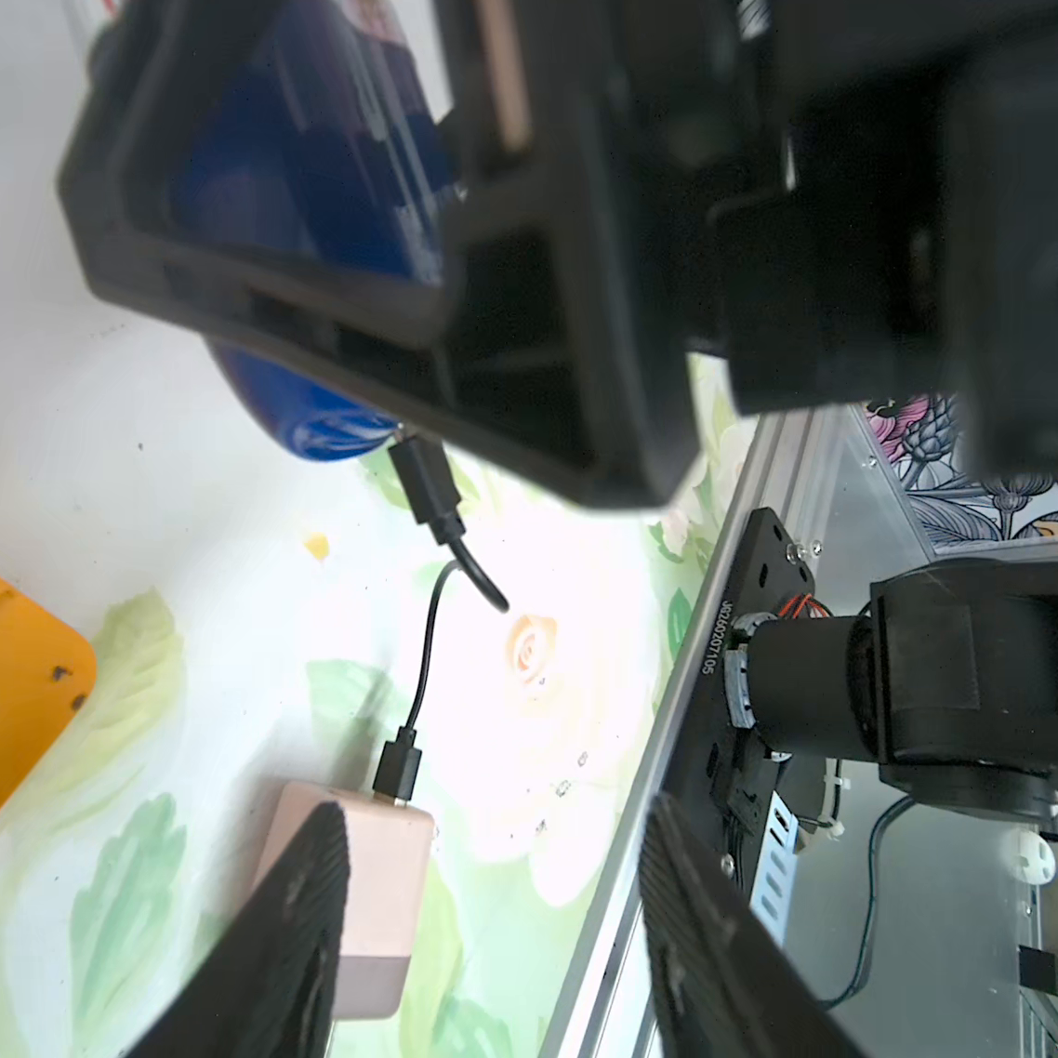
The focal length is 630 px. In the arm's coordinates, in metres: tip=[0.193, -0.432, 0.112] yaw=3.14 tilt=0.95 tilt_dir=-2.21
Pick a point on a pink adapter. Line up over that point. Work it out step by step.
Pink adapter: pixel (389, 869)
Where the gripper would land: (256, 755)
Error right in the image ≈ 0.027 m
Error up in the image ≈ -0.026 m
Image right, in the arm's axes = (cos(yaw), sin(yaw)) = (cos(3.14), sin(3.14)) = (-1.000, 0.002)
Image up, in the arm's axes = (-sin(yaw), cos(yaw)) = (-0.002, -1.000)
Move = error right · image right + error up · image up = 0.027 · (-1.000, 0.002) + (-0.026) · (-0.002, -1.000) = (-0.027, 0.026) m
Target = tip + move = (0.193, -0.432) + (-0.027, 0.026) = (0.166, -0.406) m
Distance to move = √((-0.027)² + 0.026²) = 0.037 m
Lined up before the move (within 0.02 m)? 0.037 ≥ 0.02, so no
